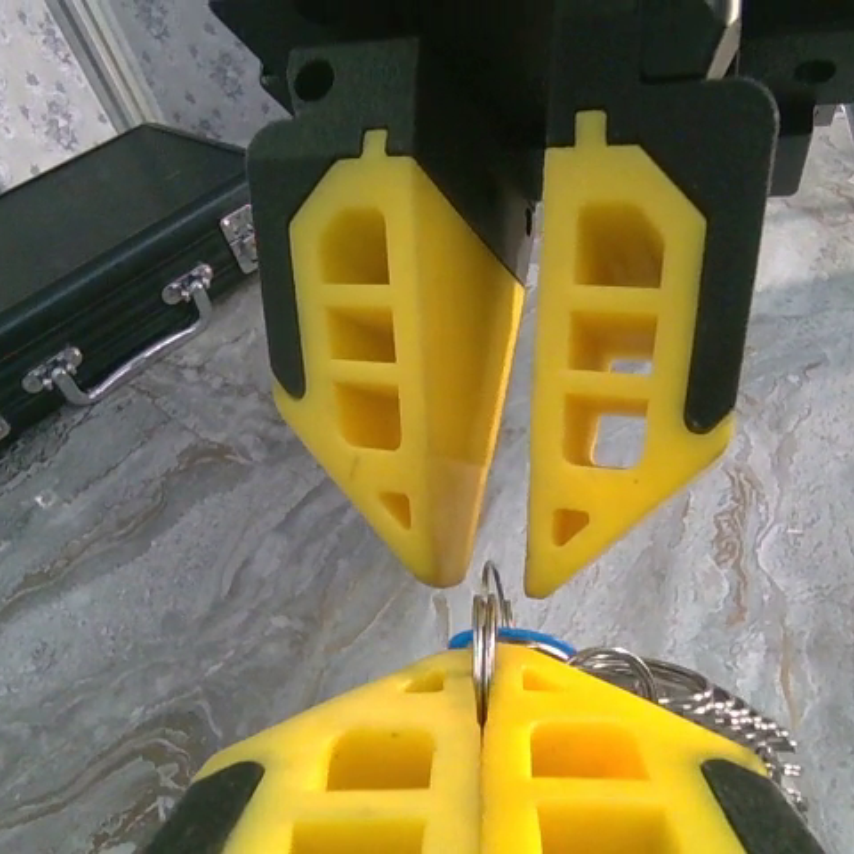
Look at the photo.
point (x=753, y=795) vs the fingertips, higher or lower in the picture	lower
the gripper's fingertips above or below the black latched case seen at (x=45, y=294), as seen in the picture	below
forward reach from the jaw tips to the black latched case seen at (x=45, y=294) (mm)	317
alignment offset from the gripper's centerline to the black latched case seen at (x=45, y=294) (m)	left 0.25, then down 0.03
